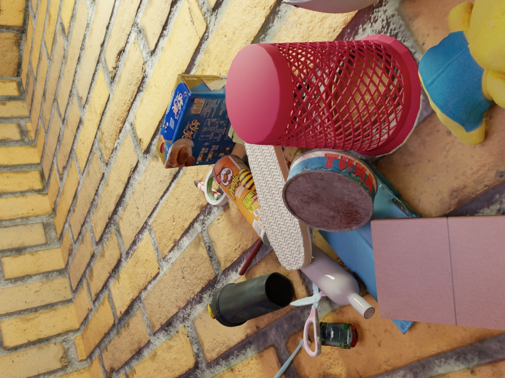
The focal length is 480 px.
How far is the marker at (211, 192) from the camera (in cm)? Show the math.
Edges: (194, 180), (219, 198)
Real size across the line of sight ≈ 7.6 cm
Size in pixels = sqrt((219 - 194)^2 + (198 - 180)^2) = 31 px
Distance = focal length * real size / size in pixels = 480 * 7.6 / 31 = 117.7 cm
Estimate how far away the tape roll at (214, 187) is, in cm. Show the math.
Edges: (208, 172), (226, 202)
Real size across the line of sight ≈ 8.3 cm
Size in pixels = sqrt((226 - 208)^2 + (202 - 172)^2) = 35 px
Distance = focal length * real size / size in pixels = 480 * 8.3 / 35 = 113.8 cm
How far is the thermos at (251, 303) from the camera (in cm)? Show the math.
Edges: (210, 314), (291, 281)
Real size across the line of sight ≈ 18.5 cm
Size in pixels = sqrt((291 - 210)^2 + (314 - 281)^2) = 87 px
Distance = focal length * real size / size in pixels = 480 * 18.5 / 87 = 102.1 cm
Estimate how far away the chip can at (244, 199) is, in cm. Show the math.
Edges: (212, 170), (269, 242)
Real size across the line of sight ≈ 18.8 cm
Size in pixels = sqrt((269 - 212)^2 + (242 - 170)^2) = 92 px
Distance = focal length * real size / size in pixels = 480 * 18.8 / 92 = 98.1 cm
